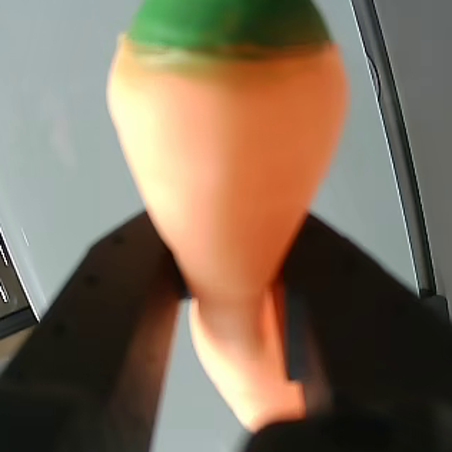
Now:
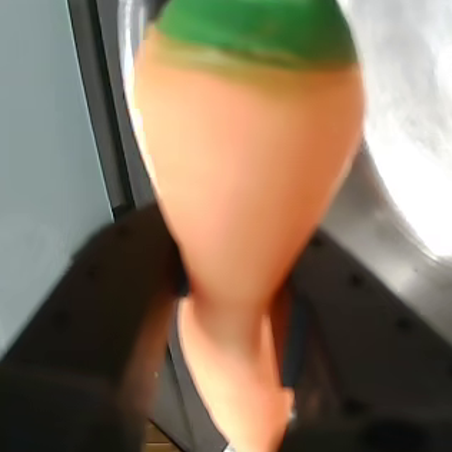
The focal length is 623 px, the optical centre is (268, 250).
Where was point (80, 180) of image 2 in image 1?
[396, 267]
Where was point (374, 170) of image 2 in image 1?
out of view
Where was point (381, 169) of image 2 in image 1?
out of view
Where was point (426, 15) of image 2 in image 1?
out of view
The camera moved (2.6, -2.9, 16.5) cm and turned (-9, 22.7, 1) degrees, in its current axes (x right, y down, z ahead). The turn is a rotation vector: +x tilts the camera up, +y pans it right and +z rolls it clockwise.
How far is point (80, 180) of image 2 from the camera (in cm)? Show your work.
Match in image 1: (396, 267)
Lens distortion: too large to triangulate
Depth by eye ≈ 47.4 cm
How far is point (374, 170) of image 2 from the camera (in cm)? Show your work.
Match in image 1: out of view, so can't triangulate
Depth by eye ≈ 27.9 cm
